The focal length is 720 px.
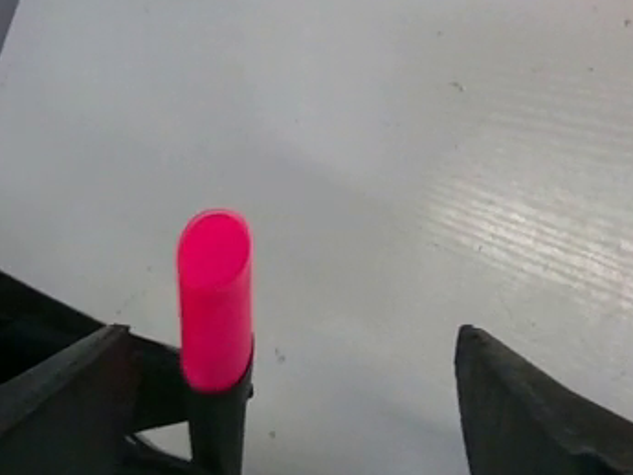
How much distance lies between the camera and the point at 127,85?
1.624 ft

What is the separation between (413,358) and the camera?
0.326 metres

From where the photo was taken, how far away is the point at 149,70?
1.587ft

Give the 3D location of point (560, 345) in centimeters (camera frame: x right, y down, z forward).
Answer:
(9.8, 4.4, 28.8)

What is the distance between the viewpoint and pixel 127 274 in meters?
0.456

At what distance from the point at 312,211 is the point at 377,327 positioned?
73 millimetres

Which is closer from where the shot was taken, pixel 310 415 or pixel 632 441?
pixel 632 441

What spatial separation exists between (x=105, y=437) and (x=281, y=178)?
0.273m

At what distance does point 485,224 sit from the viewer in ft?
1.044

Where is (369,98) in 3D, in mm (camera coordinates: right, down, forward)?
(27, -71, 370)

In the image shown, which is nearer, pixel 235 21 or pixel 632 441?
pixel 632 441

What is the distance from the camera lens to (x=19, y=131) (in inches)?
22.42

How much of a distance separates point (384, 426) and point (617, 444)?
0.250 meters

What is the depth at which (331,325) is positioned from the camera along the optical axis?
1.170 feet

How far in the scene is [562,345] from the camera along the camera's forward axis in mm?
288

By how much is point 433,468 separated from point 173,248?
0.684 ft

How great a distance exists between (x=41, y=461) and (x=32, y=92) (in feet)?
1.714

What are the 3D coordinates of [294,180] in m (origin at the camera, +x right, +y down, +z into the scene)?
(-0.012, -0.030, 0.389)

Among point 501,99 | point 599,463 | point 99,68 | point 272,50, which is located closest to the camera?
point 599,463

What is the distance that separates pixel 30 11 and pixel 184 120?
9.38 inches

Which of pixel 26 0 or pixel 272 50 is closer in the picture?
pixel 272 50

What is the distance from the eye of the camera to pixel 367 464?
329 millimetres

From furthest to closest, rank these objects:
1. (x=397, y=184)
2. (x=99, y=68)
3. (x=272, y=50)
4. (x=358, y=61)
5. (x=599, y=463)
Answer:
(x=99, y=68), (x=272, y=50), (x=358, y=61), (x=397, y=184), (x=599, y=463)
